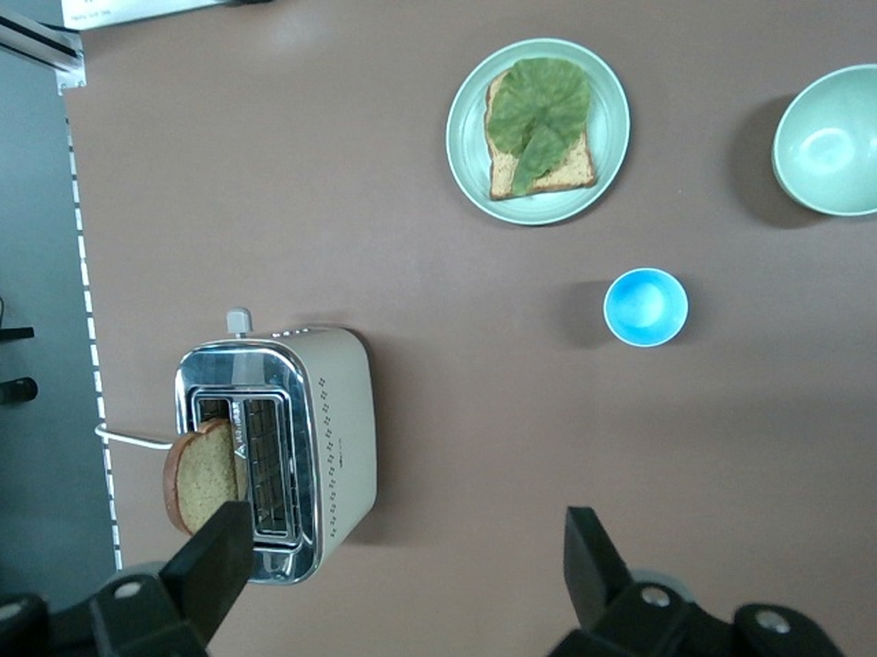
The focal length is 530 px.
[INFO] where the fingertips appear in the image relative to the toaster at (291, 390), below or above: below
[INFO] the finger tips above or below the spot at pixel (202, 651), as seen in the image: above
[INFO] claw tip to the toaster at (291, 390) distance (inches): 14.6
